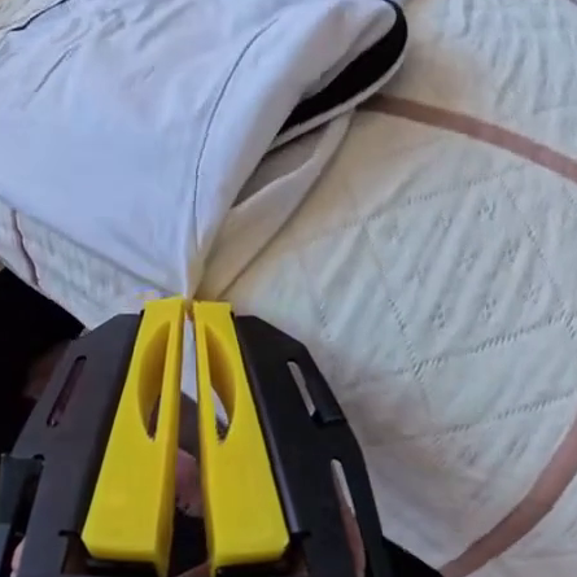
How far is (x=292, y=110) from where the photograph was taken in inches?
6.63

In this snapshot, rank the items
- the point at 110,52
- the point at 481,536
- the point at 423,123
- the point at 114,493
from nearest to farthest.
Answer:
the point at 114,493 < the point at 481,536 < the point at 423,123 < the point at 110,52

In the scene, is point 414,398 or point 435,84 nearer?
point 414,398

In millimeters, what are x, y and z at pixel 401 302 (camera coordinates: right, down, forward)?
(45, 5, 145)

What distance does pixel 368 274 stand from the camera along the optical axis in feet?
0.498

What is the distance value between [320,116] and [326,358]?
0.110 metres

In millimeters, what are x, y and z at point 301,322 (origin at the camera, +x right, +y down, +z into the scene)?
(6, 14, 158)

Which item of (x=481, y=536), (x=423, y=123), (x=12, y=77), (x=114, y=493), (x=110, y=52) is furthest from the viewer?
(x=12, y=77)

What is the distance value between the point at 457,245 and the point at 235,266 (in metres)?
0.096

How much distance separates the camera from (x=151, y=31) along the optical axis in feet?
0.721

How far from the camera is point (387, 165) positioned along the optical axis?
164 millimetres

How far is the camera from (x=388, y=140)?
0.549 ft

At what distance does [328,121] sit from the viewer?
0.172 meters

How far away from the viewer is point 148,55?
0.210 metres

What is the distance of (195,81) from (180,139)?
41mm

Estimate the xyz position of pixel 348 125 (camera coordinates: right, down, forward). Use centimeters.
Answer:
(3.2, -8.0, 17.6)

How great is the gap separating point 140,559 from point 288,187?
14.8 centimetres

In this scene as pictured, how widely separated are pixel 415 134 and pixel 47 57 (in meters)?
0.345

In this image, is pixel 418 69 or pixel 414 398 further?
pixel 418 69

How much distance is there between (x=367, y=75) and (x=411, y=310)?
0.110 metres

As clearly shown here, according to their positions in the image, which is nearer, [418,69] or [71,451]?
[71,451]

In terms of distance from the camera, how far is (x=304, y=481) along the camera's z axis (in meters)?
0.068

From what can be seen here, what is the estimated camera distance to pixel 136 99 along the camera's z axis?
0.195 meters
